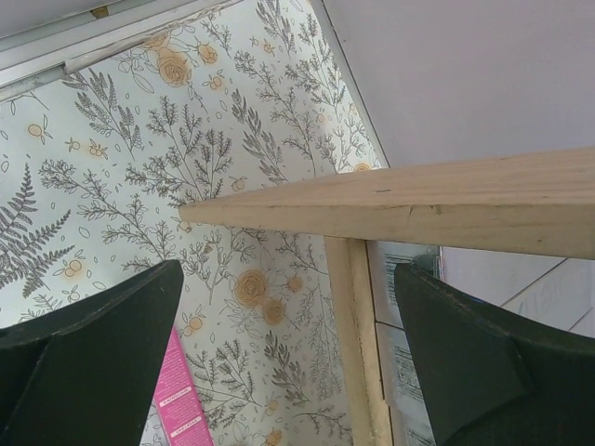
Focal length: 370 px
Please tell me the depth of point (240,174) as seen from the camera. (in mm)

about 367 millimeters

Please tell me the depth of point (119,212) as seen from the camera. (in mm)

about 304 millimeters

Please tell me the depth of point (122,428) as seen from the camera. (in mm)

about 100 millimeters

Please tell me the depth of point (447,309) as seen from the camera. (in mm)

about 99 millimeters

